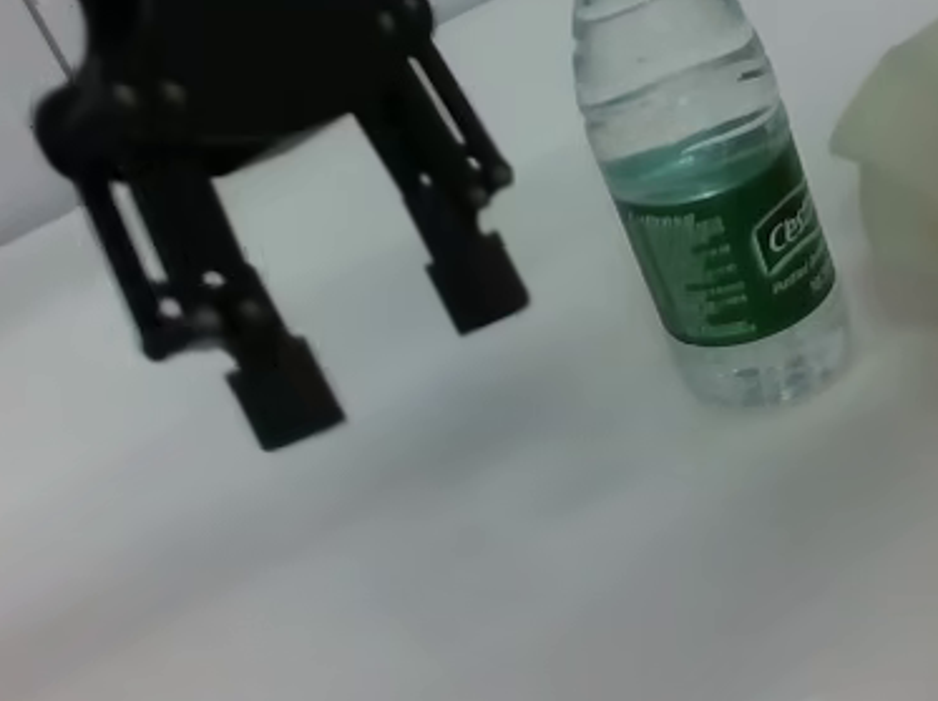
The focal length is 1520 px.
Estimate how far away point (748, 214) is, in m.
0.45
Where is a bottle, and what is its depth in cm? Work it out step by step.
Location: (685, 119)
Endpoints: (598, 160), (777, 101)
Span in the image = √((777 - 598)² + (160 - 101)²) = 188 px
Actual span ≈ 5.6 cm
Distance from the camera = focal length × actual span / span in the image = 1520 × 5.6 / 188 = 45.3 cm
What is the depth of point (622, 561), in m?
0.45
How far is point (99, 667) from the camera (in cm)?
49.8
